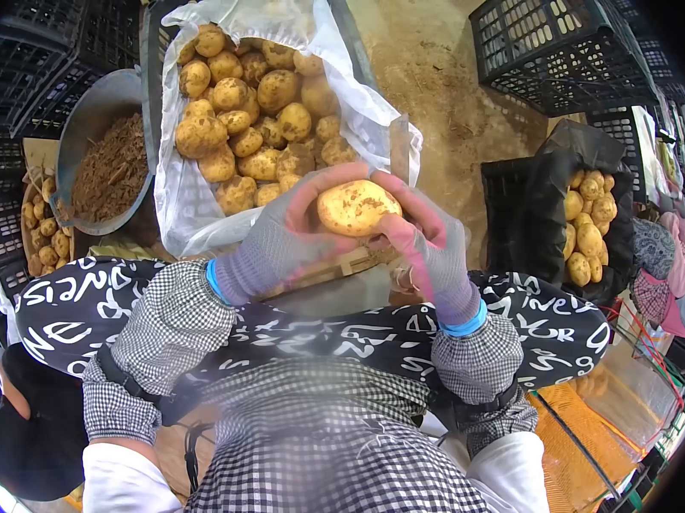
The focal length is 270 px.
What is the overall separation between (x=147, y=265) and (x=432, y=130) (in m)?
0.692

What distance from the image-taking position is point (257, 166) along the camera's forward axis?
501 mm

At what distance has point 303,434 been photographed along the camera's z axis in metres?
0.210

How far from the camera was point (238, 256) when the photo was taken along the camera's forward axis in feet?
0.721

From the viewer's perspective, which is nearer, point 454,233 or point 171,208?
point 454,233

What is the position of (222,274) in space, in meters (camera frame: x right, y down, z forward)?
(-0.105, 0.015, 0.215)

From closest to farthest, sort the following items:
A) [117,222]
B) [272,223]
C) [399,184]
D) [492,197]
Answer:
[272,223] < [399,184] < [117,222] < [492,197]

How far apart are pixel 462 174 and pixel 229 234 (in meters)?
0.600

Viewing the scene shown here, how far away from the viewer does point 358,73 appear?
0.306m

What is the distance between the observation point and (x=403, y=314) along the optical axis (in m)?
0.412

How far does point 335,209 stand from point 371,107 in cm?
17.5

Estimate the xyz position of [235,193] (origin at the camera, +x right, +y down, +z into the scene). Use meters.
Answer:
(-0.214, -0.129, 0.492)

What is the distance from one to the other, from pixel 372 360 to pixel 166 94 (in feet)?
1.705

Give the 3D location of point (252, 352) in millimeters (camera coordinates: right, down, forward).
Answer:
(-115, 124, 311)

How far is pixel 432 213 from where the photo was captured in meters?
0.225

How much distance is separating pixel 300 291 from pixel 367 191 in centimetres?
29.3

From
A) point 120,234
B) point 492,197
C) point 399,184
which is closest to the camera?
point 399,184

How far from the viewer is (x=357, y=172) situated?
0.214 metres

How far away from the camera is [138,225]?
586mm

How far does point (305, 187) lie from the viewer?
21.3 centimetres

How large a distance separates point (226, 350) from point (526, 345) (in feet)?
1.318

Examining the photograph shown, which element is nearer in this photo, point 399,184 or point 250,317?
point 399,184
